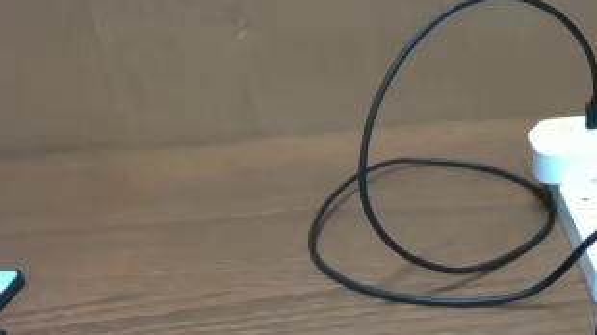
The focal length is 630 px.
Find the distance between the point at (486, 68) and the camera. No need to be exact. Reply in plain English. Maybe 23 in.
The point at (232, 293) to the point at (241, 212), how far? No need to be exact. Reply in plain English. I get 4 in.
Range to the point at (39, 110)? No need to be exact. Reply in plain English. The depth is 28 in.
